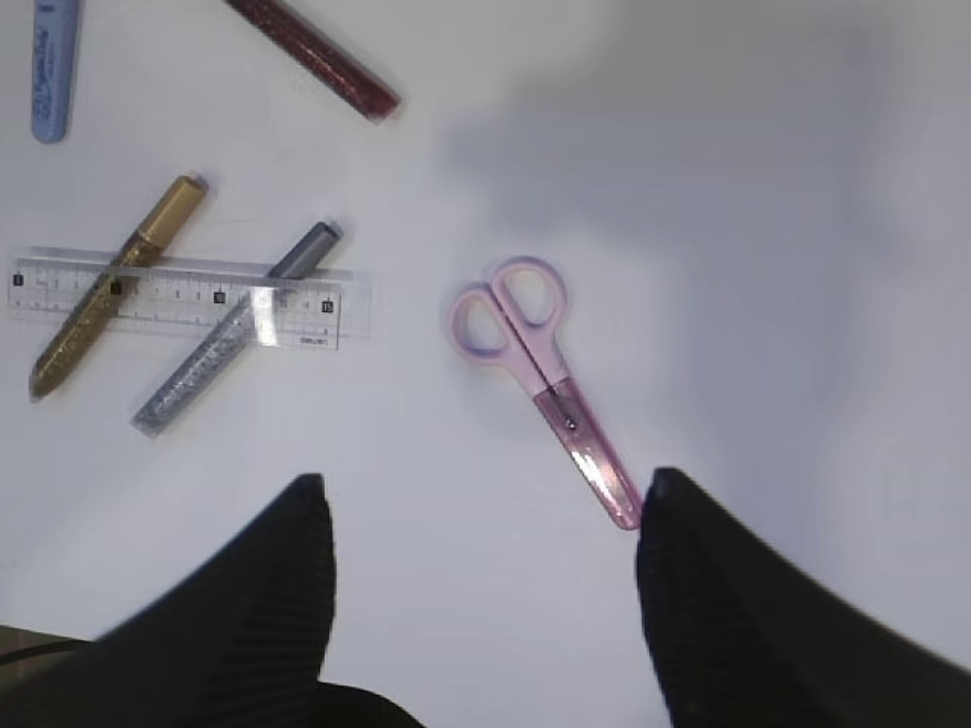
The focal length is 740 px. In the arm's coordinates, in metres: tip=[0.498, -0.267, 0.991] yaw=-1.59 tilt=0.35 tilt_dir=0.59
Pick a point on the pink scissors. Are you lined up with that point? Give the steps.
Pink scissors: at (539, 364)
Spot straight below the gripper: (567, 331)
Offset right in the image ≈ -0.011 m
Offset up in the image ≈ -0.013 m
Image right, in the arm's axes = (cos(yaw), sin(yaw)) = (cos(-1.59), sin(-1.59)) = (-0.019, -1.000)
Image up, in the arm's axes = (-sin(yaw), cos(yaw)) = (1.000, -0.019)
Move = offset right × image right + offset up × image up = -0.011 × (-0.019, -1.000) + (-0.013) × (1.000, -0.019) = (-0.013, 0.011) m
Goal = tip + move = (0.498, -0.267) + (-0.013, 0.011) = (0.485, -0.256) m
Distance to move = √((-0.013)² + 0.011²) = 0.017 m
Lined up (within 0.02 m)? 0.017 < 0.02, so yes
